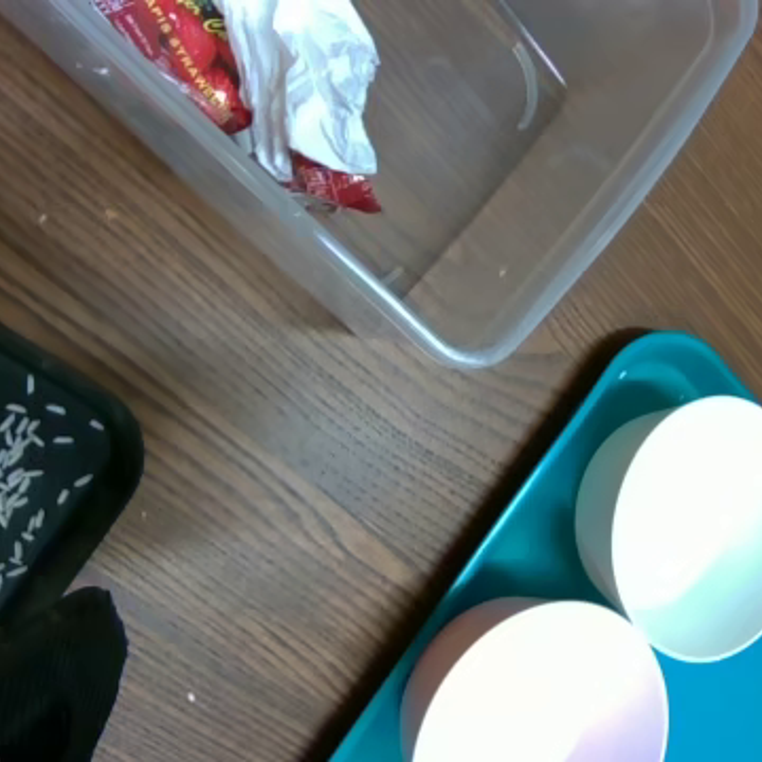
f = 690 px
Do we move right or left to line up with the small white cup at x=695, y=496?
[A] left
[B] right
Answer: B
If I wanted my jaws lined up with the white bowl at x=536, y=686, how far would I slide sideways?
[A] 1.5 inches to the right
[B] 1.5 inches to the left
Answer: A
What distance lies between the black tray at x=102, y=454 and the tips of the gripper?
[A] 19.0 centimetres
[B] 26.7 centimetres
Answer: A
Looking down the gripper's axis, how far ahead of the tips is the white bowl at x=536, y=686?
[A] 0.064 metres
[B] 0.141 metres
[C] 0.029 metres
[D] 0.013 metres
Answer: B
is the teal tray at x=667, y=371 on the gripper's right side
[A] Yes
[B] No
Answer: A
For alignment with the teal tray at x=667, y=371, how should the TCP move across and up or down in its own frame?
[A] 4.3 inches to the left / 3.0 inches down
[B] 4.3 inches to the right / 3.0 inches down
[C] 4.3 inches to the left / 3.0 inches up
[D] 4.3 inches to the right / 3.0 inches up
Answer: B
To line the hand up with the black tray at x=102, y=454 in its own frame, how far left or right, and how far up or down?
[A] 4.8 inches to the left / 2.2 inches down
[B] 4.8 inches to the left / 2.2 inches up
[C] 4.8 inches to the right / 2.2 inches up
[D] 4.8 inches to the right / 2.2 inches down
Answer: A
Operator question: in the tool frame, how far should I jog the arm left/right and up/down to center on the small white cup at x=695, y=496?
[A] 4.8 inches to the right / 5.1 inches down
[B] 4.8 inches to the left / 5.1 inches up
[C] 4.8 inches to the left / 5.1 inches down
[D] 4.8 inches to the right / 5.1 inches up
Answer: A
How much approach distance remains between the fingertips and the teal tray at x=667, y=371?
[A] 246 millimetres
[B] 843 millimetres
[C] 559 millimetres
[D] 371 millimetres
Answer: A
